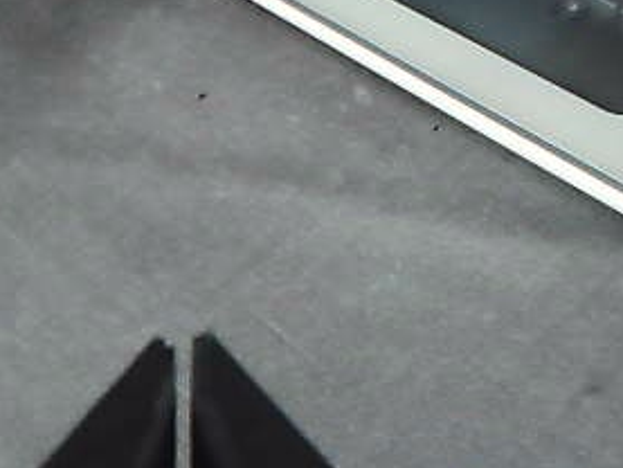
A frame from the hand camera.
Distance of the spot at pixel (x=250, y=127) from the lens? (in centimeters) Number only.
43.3
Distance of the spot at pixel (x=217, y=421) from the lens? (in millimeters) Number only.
100
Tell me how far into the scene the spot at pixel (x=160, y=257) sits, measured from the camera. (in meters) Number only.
0.404
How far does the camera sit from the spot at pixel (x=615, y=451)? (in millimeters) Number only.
362
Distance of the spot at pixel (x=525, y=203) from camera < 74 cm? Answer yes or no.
yes
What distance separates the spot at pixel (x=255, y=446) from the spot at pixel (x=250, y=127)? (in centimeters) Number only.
34.5
